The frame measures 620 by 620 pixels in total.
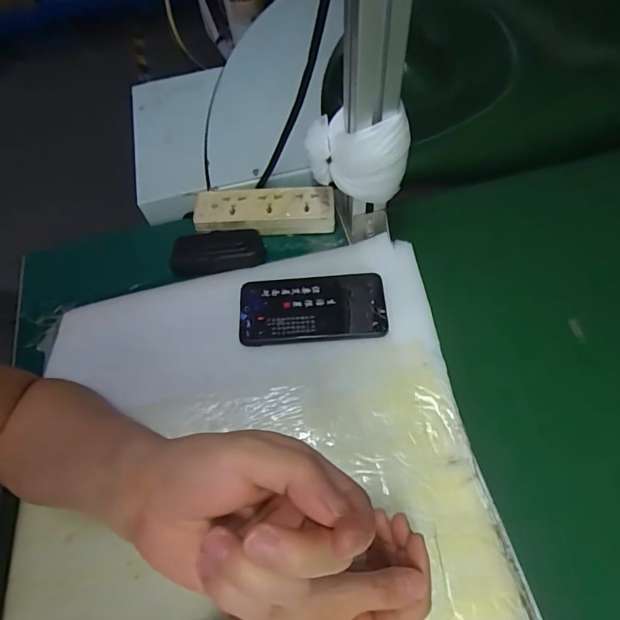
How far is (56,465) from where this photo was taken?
0.299m

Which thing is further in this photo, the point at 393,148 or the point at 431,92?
the point at 431,92

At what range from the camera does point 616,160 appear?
1.935 ft

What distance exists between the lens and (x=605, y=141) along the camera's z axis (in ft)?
1.995

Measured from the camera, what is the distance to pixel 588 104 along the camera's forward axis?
64.6 centimetres

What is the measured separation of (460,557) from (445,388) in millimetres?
143

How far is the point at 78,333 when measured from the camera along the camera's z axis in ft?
1.626

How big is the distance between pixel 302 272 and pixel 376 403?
6.55 inches

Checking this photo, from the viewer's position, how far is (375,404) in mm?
426

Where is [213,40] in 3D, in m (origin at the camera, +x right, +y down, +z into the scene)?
(-0.493, -1.372, 2.230)

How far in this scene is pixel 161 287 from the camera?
0.509 m

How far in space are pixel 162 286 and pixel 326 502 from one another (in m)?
0.383

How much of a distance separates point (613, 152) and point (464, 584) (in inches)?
22.81

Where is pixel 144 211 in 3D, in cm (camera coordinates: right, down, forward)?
(-21.1, -12.6, 55.8)

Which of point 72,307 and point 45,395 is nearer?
point 45,395

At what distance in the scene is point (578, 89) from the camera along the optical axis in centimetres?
65.3

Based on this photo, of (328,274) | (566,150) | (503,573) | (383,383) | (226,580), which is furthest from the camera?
(566,150)

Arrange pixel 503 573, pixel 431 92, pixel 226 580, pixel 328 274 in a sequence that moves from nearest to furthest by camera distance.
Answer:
pixel 226 580, pixel 503 573, pixel 328 274, pixel 431 92

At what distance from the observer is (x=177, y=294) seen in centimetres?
50.8

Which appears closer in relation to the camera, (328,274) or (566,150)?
(328,274)

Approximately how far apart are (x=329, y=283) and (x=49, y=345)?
323mm

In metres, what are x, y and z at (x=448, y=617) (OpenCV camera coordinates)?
(0.108, 0.239, 0.341)

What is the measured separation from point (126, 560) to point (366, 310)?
319 millimetres
